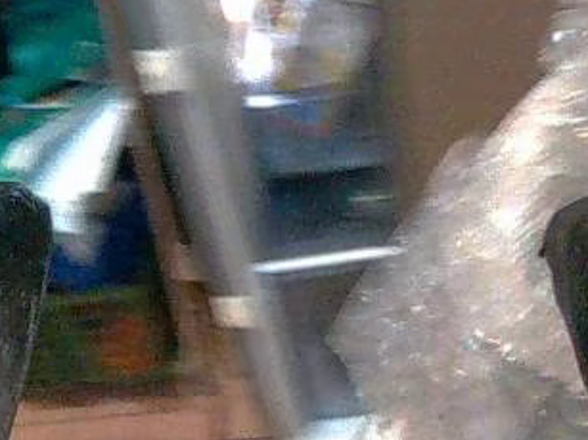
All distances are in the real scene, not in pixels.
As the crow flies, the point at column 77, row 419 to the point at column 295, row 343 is 42.6 cm.
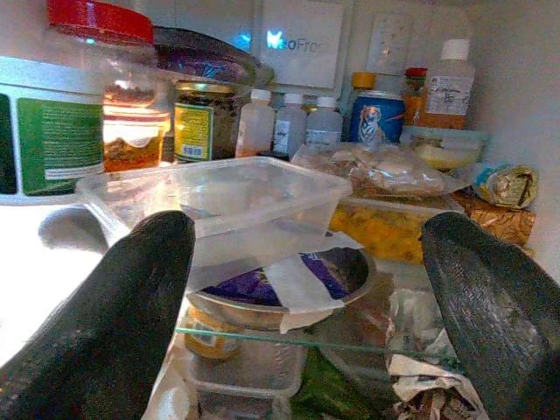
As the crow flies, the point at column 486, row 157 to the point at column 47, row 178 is 42.6 cm.
